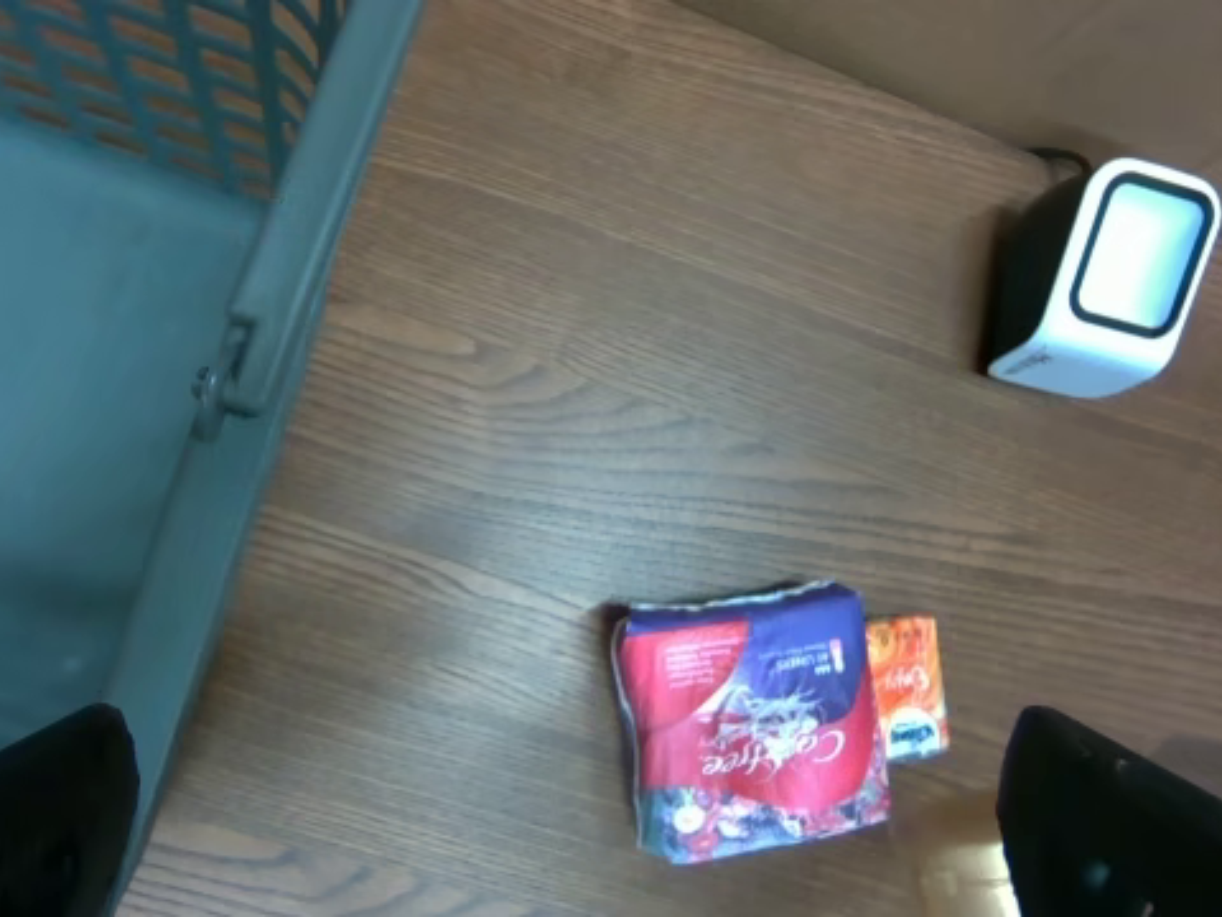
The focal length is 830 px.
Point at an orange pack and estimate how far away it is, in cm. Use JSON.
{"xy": [902, 648], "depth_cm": 45.7}
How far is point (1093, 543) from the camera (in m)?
0.530
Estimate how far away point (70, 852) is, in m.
0.083
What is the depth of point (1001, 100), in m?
0.527
